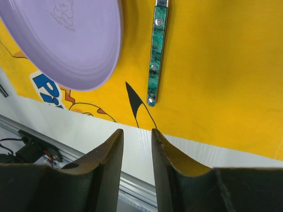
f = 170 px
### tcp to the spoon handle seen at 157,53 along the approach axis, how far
It's 73 millimeters.

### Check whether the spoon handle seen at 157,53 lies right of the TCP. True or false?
true

